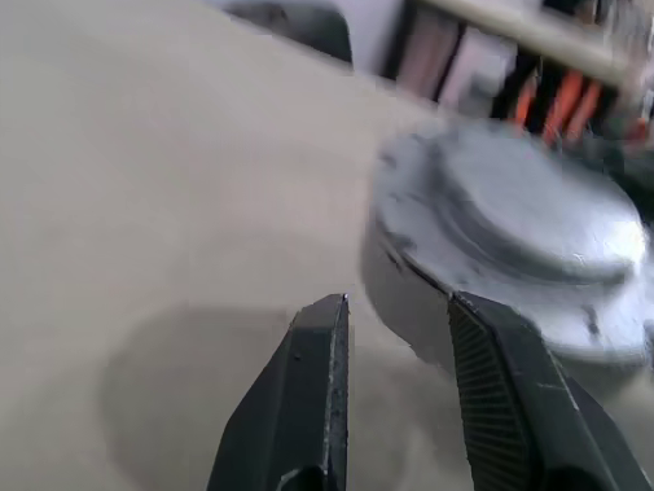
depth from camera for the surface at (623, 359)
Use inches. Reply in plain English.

From the lens, the surface at (623, 359) is about 3.8 in away.

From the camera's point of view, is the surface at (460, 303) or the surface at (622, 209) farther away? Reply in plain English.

In terms of distance to the camera, between the surface at (622, 209) and the surface at (460, 303) the larger belongs to the surface at (622, 209).

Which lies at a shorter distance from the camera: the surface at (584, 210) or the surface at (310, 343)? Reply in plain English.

The nearer to the camera, of the surface at (584, 210) and the surface at (310, 343), is the surface at (310, 343).

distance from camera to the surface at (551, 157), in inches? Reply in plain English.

Seen from the camera, the surface at (551, 157) lies at a depth of 5.3 in.

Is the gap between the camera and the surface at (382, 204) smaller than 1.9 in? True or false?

False.

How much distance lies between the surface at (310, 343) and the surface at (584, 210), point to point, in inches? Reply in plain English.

A string stretched from the surface at (310, 343) to the surface at (584, 210) would measure 3.1 in.

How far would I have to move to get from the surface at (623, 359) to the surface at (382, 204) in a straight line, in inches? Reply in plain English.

The Euclidean distance from the surface at (623, 359) to the surface at (382, 204) measures 2.3 in.

